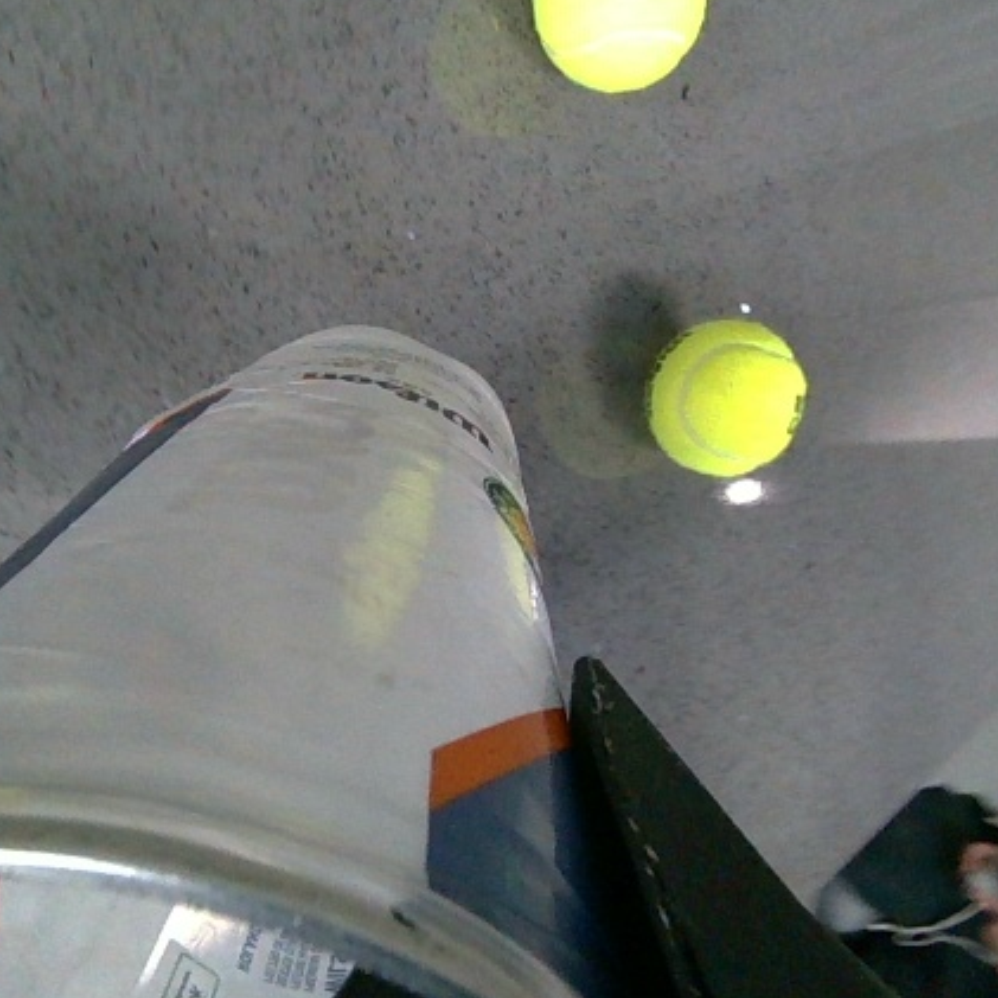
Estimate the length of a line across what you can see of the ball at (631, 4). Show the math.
Physical size: about 6.3 cm
Edges: (534, 4), (705, 4)
Apparent size = 705 - 534 = 171 px
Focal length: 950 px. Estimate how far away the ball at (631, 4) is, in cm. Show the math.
Depth = focal length * physical size / apparent size = 950 * 6.3 / 171 = 35.0 cm
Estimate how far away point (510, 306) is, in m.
0.369
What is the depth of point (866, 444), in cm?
56.7
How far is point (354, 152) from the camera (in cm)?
32.1
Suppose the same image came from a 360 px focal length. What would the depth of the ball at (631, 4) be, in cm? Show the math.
Depth = focal length * physical size / apparent size = 360 * 6.3 / 171 = 13.3 cm
